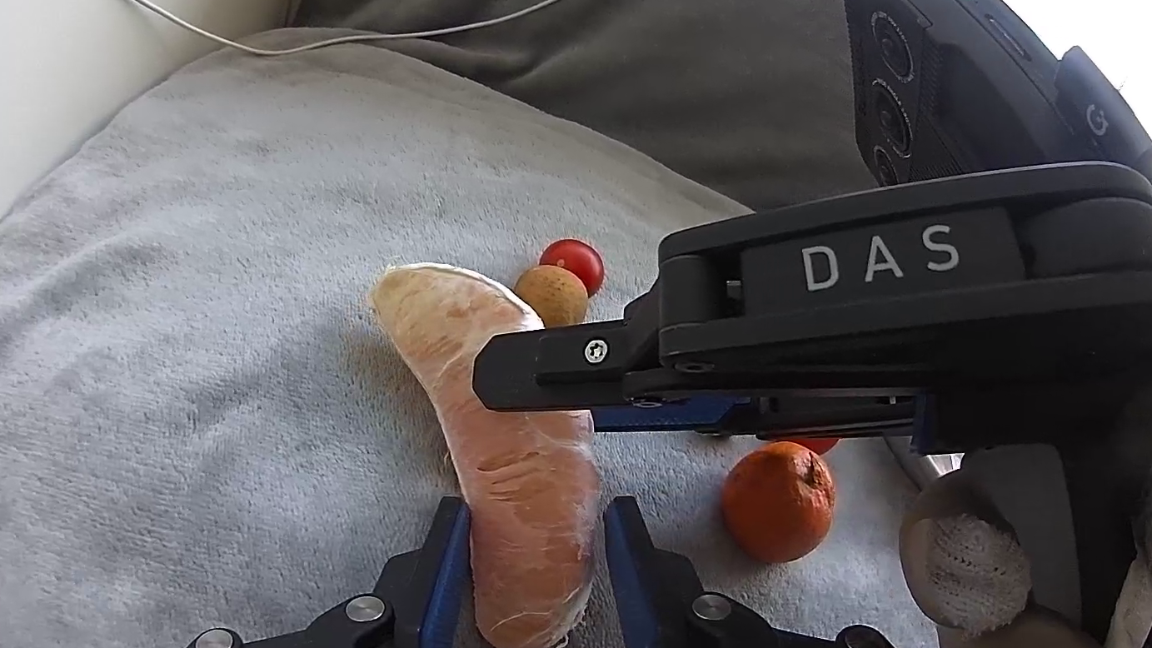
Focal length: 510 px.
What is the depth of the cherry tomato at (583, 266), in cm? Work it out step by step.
Actual size ≈ 2.4 cm
Edge pixels: (550, 245), (603, 279)
Apparent size = √((603 - 550)² + (279 - 245)²) = 63 px
Distance = focal length · actual size / apparent size = 510 · 2.4 / 63 = 19.4 cm
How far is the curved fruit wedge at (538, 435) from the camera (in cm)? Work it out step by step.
Actual size ≈ 3.6 cm
Edge pixels: (454, 463), (590, 419)
Apparent size = √((590 - 454)² + (463 - 419)²) = 143 px
Distance = focal length · actual size / apparent size = 510 · 3.6 / 143 = 12.8 cm
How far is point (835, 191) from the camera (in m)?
0.34
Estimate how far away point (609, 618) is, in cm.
12.5
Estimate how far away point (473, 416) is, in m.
0.13
